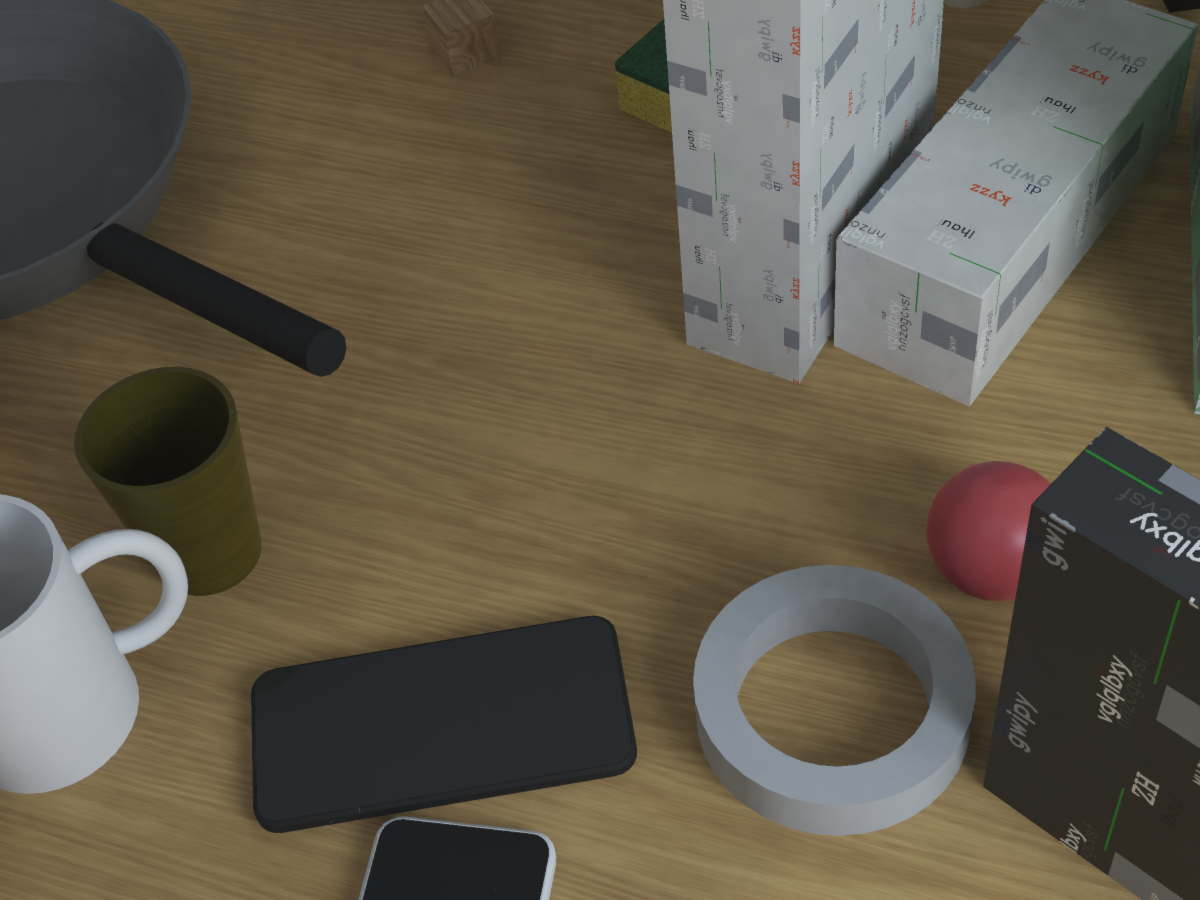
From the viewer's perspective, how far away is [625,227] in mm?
884

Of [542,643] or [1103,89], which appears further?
[1103,89]

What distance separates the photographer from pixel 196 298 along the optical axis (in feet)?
2.62

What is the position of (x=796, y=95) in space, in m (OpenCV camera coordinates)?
(0.076, -0.137, 0.679)

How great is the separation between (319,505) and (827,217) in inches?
10.14

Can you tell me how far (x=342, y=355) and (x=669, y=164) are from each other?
234mm

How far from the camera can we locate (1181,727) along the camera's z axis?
1.810 ft

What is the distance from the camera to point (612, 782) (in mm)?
687

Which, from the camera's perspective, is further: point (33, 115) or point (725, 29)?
point (33, 115)

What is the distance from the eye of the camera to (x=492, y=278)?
2.852 feet

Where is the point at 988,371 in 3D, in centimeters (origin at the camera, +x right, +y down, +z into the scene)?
(17.5, -3.5, 79.2)

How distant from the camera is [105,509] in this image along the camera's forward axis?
797 mm

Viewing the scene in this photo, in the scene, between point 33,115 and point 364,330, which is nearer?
point 364,330

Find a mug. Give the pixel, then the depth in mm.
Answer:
[68, 649], 664 mm

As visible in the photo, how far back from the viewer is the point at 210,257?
89.6 cm

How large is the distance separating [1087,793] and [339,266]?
455mm

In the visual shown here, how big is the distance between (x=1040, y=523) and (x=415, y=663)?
0.28 metres

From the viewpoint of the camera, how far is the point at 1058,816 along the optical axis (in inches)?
25.34
